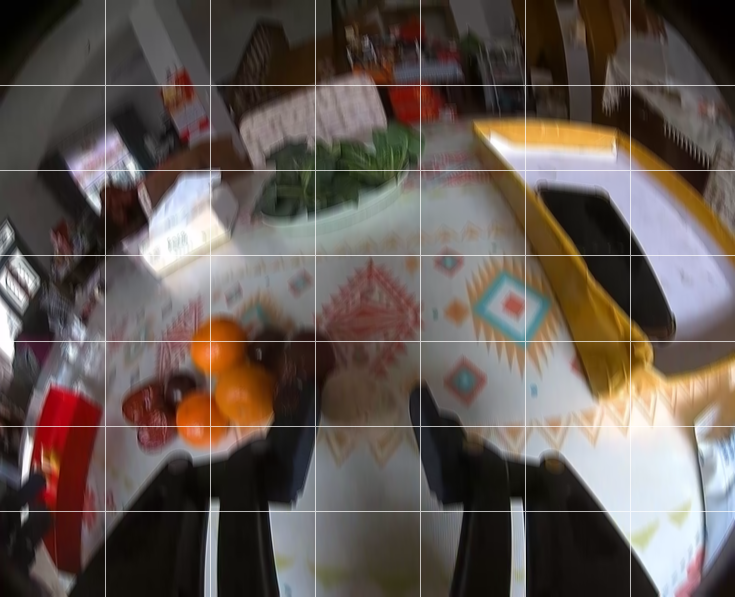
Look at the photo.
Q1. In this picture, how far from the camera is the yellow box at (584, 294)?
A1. 10.2 cm.

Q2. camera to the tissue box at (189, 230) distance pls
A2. 29.8 cm.

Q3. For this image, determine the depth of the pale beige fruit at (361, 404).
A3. 11.0 cm.

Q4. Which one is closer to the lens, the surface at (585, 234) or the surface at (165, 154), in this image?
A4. The surface at (585, 234).

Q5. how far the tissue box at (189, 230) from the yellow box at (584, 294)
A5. 39.2 cm.

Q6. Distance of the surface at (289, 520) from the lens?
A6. 11.1 cm.

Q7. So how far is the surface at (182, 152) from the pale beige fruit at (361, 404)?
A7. 98.0 cm.

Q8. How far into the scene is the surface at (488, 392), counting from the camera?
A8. 12.6 cm.

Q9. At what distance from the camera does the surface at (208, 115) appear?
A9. 172.3 cm.

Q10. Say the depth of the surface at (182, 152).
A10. 65.6 cm.

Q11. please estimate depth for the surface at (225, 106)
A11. 191.2 cm.

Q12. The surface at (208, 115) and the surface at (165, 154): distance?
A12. 73.5 cm.

